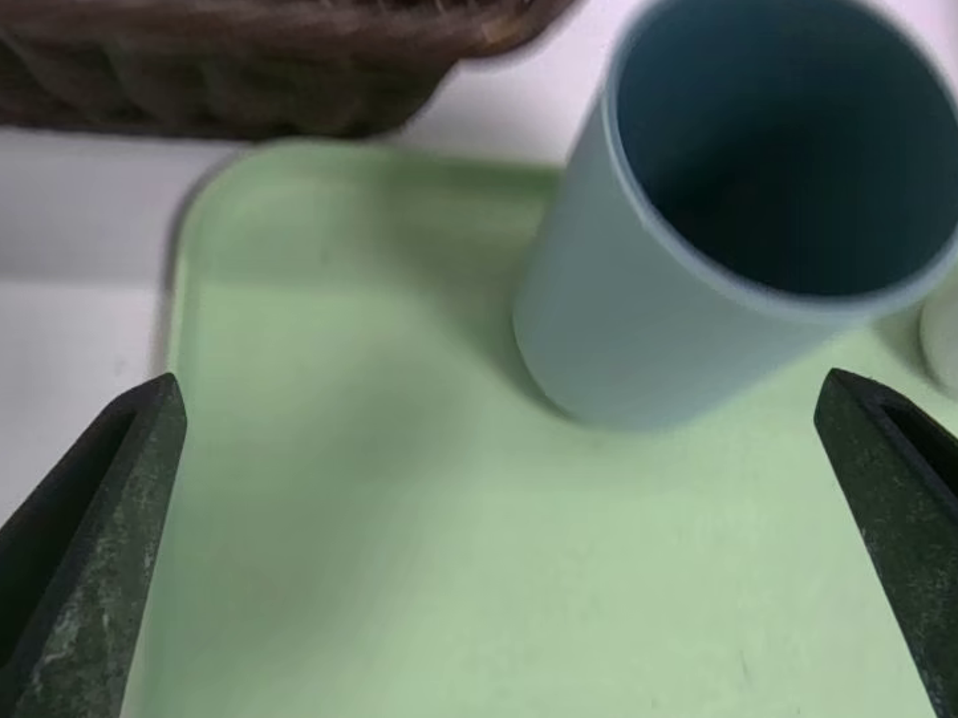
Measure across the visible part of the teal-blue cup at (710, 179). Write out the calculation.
Actual size ≈ 6.9 cm
Endpoints: (629, 26), (804, 355)
Apparent size = √((804 − 629)² + (355 − 26)²) = 373 px
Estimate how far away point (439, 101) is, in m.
0.270
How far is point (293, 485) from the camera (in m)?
0.234
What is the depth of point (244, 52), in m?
0.180
